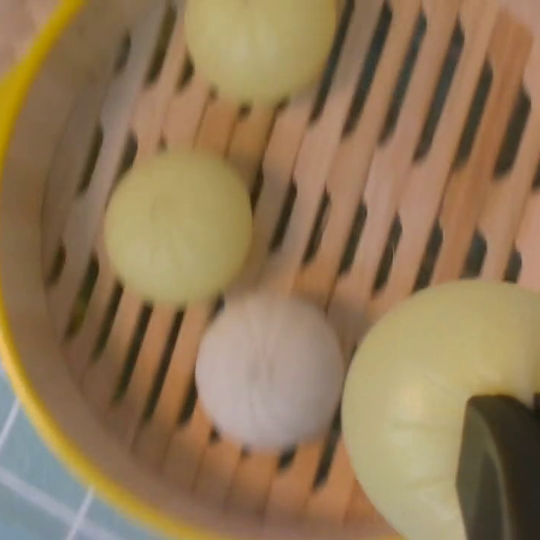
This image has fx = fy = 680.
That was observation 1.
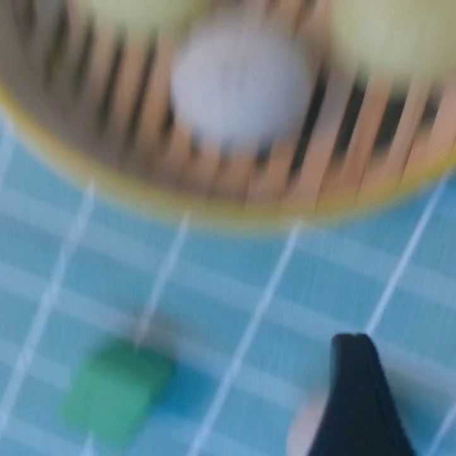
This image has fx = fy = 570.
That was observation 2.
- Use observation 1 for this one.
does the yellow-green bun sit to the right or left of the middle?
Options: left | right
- left
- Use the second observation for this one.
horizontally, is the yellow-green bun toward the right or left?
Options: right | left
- right
